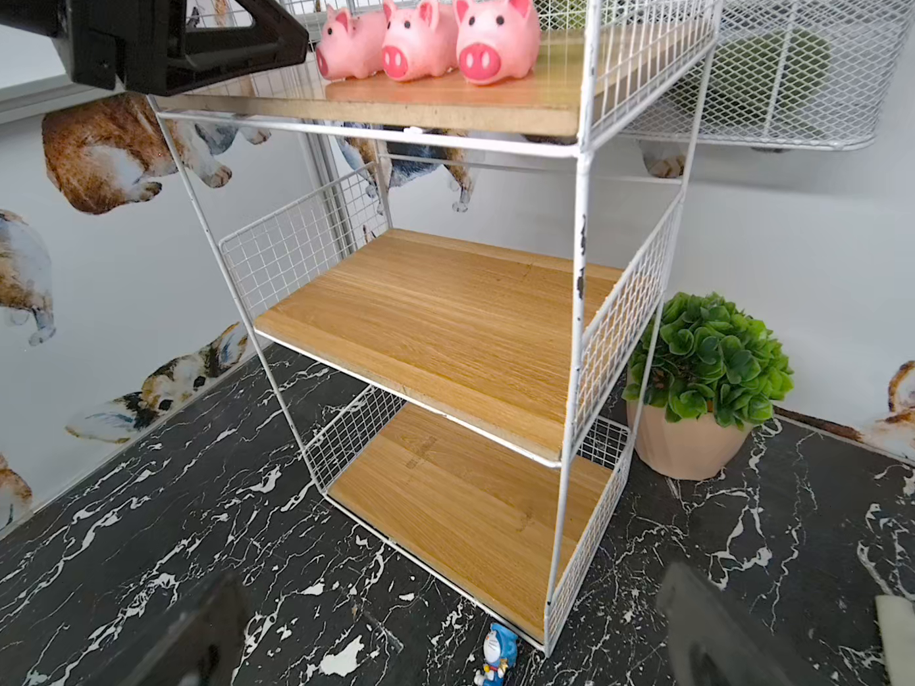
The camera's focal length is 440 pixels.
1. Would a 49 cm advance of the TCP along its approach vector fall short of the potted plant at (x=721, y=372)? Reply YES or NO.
NO
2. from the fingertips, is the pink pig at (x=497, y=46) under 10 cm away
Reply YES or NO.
NO
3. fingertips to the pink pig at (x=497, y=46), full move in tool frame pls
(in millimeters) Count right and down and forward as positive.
[+15, -107, +139]
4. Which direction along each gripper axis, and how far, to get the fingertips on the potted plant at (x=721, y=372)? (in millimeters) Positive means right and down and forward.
[+228, +106, +270]
